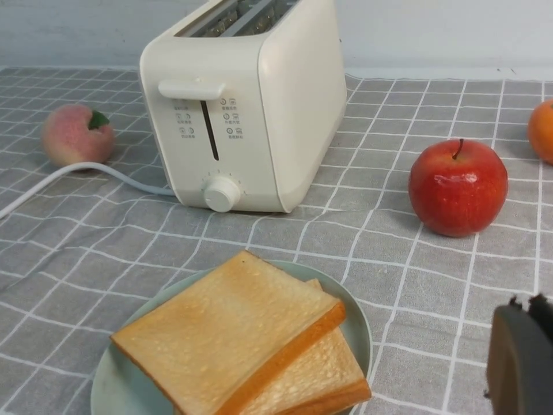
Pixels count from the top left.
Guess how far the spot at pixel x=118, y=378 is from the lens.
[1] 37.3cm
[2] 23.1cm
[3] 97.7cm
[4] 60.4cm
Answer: 1
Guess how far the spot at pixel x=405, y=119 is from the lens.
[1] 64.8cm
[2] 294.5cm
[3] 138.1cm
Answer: 1
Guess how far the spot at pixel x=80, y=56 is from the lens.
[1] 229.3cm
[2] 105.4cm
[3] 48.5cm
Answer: 2
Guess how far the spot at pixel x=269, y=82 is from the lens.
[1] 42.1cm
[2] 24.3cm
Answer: 1
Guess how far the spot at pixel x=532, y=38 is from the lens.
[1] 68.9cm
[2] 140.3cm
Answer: 1
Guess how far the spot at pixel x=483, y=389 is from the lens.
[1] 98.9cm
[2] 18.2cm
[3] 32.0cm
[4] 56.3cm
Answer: 3
